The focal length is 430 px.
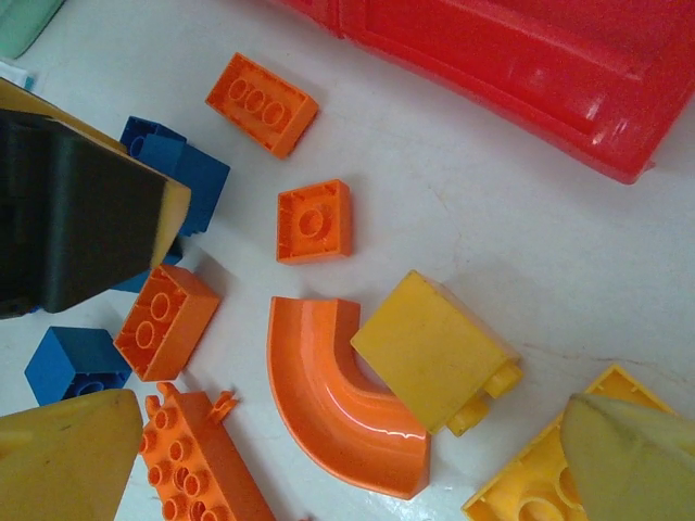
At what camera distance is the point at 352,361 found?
6.46 inches

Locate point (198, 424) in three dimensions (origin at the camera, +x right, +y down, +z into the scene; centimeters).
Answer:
(-6.5, 7.2, 18.7)

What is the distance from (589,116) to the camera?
0.113m

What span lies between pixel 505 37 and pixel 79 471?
146 millimetres

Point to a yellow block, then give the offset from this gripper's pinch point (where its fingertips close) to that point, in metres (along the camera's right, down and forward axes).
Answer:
(429, 347), offset (0.023, -0.008, 0.032)

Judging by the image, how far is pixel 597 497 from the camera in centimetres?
8.2

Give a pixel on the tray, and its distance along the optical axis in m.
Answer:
[521,65], 0.122 m

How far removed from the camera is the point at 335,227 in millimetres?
180

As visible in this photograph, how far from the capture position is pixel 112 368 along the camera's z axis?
227 millimetres

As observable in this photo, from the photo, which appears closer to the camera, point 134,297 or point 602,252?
point 602,252

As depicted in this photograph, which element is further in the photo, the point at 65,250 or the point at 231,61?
the point at 231,61

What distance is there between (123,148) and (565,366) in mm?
221

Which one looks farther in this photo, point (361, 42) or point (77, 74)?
point (77, 74)

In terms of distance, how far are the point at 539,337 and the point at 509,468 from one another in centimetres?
4.2

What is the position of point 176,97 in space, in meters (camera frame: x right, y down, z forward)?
(-0.106, -0.103, 0.266)

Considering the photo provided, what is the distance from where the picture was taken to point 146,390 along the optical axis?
227 mm

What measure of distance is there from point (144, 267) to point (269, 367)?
6.1cm

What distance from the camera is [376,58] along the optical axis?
0.196 m

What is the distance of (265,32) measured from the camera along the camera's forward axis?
23.7 cm
